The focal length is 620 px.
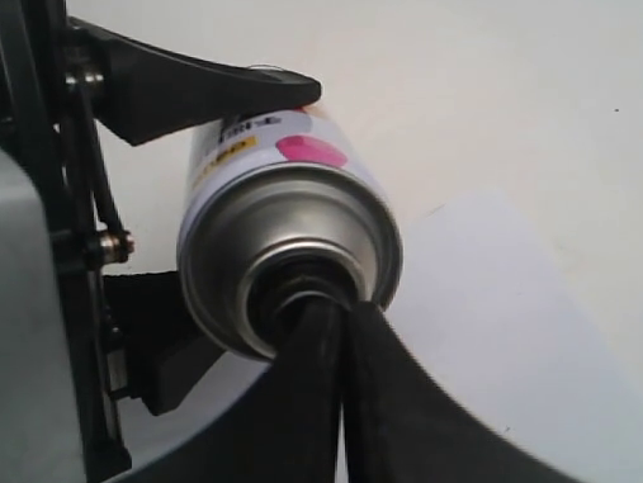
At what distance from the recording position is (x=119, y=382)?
0.20 metres

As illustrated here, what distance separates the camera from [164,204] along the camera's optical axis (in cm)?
39.2

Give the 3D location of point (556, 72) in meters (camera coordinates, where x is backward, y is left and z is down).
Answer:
(-0.376, -0.143, -0.103)

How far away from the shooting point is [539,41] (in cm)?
39.8

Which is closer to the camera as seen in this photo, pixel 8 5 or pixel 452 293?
pixel 8 5

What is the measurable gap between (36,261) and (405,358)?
0.194ft

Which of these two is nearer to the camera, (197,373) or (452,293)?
(197,373)

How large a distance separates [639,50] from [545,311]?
194mm

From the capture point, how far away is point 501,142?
0.35 meters

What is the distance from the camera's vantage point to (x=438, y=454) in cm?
6.8

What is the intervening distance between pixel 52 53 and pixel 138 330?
0.09 meters

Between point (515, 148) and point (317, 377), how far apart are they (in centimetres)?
28.7

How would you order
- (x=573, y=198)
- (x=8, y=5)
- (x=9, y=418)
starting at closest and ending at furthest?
(x=9, y=418), (x=8, y=5), (x=573, y=198)

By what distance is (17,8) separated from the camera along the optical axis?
0.15 m

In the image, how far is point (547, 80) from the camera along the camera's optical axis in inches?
14.71

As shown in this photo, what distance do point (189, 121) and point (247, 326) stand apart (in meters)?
0.07

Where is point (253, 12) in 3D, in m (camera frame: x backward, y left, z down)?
(-0.516, 0.057, -0.192)

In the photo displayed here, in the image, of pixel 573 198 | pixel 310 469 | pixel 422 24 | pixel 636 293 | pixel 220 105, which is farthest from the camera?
pixel 422 24

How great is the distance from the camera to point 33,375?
0.342 feet

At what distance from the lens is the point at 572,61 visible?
37.8cm

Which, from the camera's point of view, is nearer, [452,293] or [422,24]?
[452,293]

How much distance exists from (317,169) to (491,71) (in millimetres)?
281

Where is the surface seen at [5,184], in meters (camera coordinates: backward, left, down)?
(-0.097, 0.048, -0.009)
